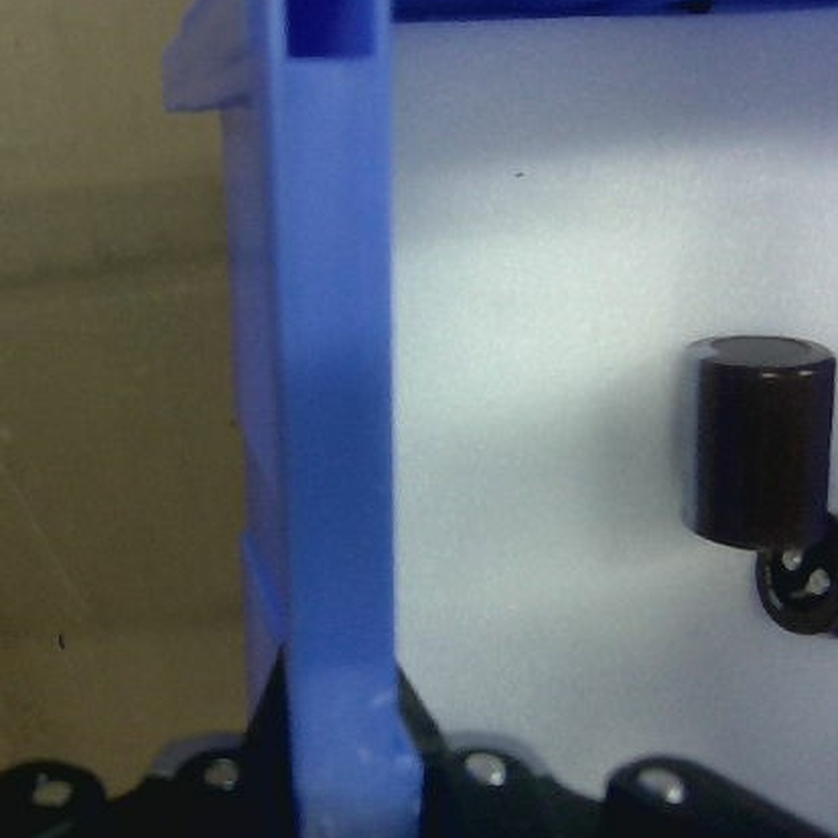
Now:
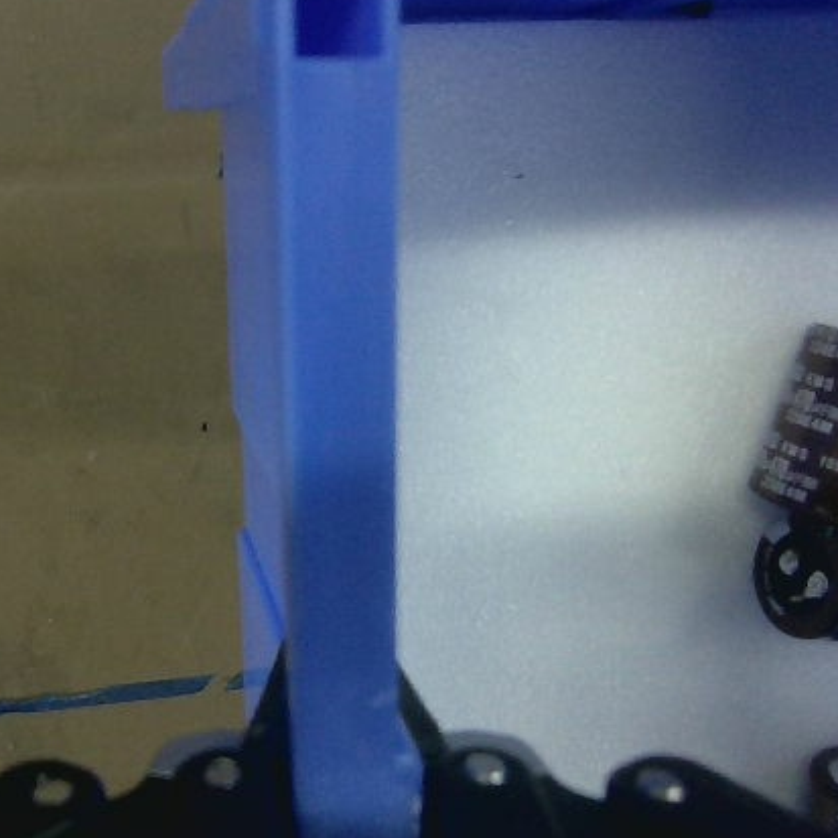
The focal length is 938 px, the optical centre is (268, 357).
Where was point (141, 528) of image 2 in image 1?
out of view
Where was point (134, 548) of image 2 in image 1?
out of view
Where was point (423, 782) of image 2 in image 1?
on the gripper
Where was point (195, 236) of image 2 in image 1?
out of view
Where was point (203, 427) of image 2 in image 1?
out of view
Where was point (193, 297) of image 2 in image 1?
out of view
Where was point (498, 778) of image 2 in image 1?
on the gripper
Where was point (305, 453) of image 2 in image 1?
moved
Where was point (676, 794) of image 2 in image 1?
on the gripper
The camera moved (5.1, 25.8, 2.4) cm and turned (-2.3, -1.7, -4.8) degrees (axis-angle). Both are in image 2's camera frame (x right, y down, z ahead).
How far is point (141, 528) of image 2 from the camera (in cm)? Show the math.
Same point in image 1: out of view, so can't triangulate
Depth: about 40.6 cm
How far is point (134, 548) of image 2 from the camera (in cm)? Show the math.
Same point in image 1: out of view, so can't triangulate
Depth: about 40.9 cm
